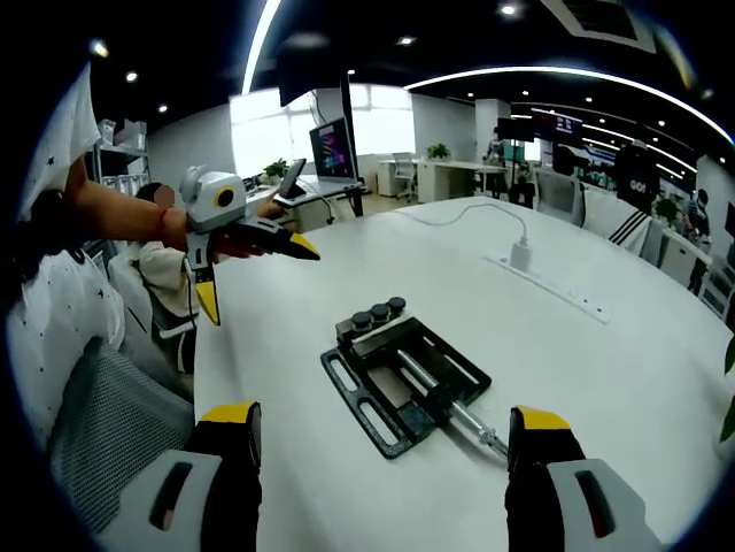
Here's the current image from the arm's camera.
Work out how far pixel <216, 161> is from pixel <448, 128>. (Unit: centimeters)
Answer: 486.0 cm
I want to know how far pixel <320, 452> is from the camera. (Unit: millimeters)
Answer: 182 mm
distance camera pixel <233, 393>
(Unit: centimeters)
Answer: 23.6 cm
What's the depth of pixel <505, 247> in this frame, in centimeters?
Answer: 52.3 cm
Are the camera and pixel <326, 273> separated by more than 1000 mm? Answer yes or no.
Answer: no
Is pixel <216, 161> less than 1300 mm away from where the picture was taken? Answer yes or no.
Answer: no
